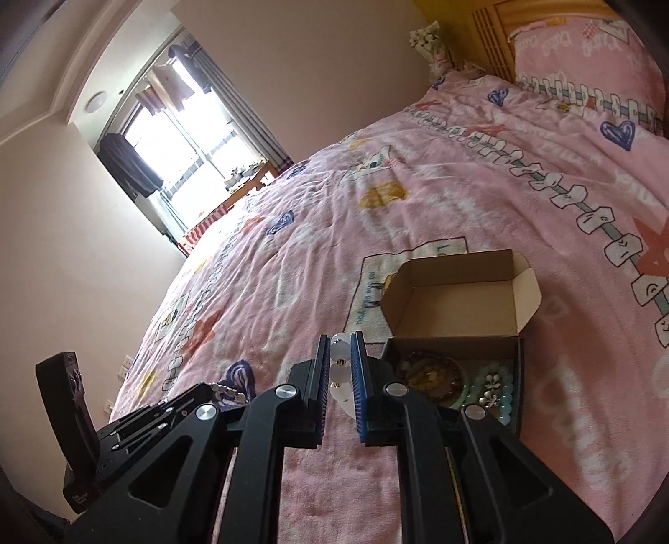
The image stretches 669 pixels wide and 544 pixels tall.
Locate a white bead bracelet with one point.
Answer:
(340, 368)

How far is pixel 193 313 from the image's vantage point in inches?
28.35

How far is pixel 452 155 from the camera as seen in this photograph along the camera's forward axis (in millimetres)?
533

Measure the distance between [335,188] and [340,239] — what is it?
0.300 meters

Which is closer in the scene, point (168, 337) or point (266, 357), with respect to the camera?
point (266, 357)

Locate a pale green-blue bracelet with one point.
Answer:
[491,387]

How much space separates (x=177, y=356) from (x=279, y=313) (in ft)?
1.276

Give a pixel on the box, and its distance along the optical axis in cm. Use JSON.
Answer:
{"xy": [518, 377], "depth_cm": 17.3}

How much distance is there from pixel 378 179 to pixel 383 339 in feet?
1.604

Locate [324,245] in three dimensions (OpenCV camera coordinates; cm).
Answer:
(-2.8, -6.9, 56.6)

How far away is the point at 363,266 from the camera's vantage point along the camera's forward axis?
444 mm

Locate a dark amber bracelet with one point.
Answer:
(430, 377)

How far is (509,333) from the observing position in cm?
21.0

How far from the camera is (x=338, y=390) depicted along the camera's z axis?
0.127 m

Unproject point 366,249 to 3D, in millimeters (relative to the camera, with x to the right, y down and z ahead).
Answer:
(56, -50, 475)

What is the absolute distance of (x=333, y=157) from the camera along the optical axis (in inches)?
40.92

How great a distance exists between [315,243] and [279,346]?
0.261 meters

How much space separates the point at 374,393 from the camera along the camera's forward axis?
79 millimetres

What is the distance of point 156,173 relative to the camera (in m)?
2.172

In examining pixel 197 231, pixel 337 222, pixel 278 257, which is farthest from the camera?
pixel 197 231

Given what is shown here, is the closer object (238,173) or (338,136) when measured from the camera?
(338,136)
